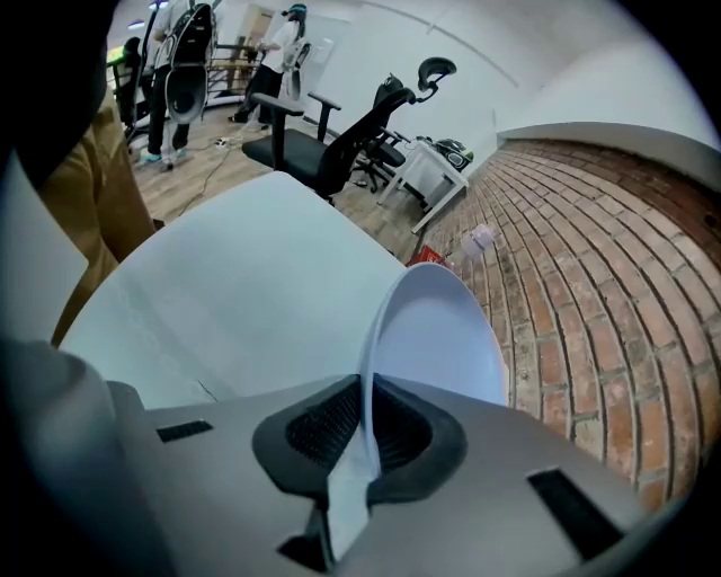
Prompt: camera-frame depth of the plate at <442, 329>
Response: 7.7in.

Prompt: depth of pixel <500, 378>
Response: 7.4in.

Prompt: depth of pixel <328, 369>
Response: 5.7in.

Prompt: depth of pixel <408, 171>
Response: 84.9in.

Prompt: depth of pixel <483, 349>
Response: 8.3in.

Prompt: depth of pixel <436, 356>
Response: 7.2in.

